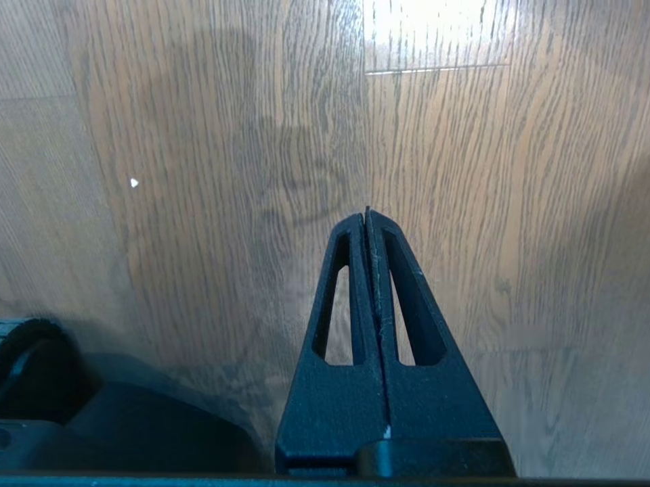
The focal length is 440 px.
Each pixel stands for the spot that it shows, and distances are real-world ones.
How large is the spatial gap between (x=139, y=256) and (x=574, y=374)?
52.9cm

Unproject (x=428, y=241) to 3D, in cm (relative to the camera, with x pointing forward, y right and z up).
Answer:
(44.5, 10.5, 0.3)

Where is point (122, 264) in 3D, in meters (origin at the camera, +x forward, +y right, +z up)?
(0.454, -0.212, -0.022)

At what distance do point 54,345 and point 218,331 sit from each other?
17.0 centimetres

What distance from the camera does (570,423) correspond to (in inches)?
22.38

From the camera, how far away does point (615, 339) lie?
508 mm

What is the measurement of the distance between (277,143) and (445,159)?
0.519 feet

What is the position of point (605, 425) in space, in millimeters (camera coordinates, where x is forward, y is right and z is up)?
(570, 374, -243)

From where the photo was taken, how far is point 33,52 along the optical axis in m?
0.368

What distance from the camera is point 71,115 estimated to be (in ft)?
1.280

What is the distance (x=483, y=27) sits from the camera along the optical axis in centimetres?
36.4

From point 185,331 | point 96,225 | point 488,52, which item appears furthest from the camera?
point 185,331

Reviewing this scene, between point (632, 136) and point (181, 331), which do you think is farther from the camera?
point (181, 331)

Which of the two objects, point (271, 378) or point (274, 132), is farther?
point (271, 378)

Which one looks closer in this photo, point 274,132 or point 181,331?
point 274,132

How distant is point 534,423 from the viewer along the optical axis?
22.15 inches

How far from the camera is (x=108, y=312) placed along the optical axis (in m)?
0.478

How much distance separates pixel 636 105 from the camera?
0.390 m

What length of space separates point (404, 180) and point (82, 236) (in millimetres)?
327

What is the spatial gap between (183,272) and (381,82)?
0.273 meters

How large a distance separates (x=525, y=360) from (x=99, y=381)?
0.512 metres

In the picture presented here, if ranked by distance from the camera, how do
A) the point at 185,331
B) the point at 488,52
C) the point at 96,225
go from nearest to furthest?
the point at 488,52, the point at 96,225, the point at 185,331

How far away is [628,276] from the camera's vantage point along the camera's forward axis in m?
0.469
